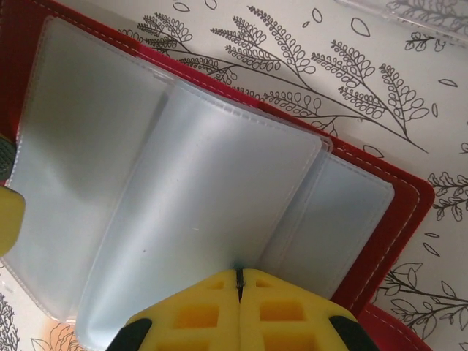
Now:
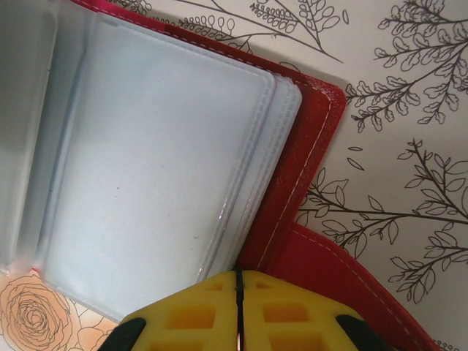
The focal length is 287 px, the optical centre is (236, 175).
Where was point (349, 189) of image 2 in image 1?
[423, 272]
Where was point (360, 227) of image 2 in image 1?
[431, 310]
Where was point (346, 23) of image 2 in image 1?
[435, 116]
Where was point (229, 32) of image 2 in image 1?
[315, 111]
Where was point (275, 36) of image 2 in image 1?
[361, 120]
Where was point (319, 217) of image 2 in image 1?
[388, 295]
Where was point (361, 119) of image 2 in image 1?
[441, 208]
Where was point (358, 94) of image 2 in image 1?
[441, 184]
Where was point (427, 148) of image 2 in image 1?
out of view
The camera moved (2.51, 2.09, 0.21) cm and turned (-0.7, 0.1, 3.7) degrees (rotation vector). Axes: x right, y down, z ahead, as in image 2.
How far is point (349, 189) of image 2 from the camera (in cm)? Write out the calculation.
Match in image 1: (423, 272)
Lens distortion: small
With the camera's turn undone = (423, 272) rotated by (0.7, -0.1, -3.7) degrees = (427, 256)
Parallax in x = 427 - 349 = 78 px
Pixels from centre = 427 - 236 = 191 px
Depth = (focal length * move right - pixels from centre * move ahead) / parallax = (287 * 2.51 - 191 * 0.21) / 78 = (720.37 - 40.11) / 78 = 680.26 / 78 = 8.7 cm
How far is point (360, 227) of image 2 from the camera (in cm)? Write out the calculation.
Match in image 1: (431, 310)
Lens distortion: small
With the camera's turn undone = (431, 310) rotated by (0.7, -0.1, -3.7) degrees = (437, 293)
Parallax in x = 437 - 360 = 77 px
Pixels from centre = 437 - 236 = 201 px
Depth = (focal length * move right - pixels from centre * move ahead) / parallax = (287 * 2.51 - 201 * 0.21) / 77 = (720.37 - 42.21) / 77 = 678.16 / 77 = 8.8 cm
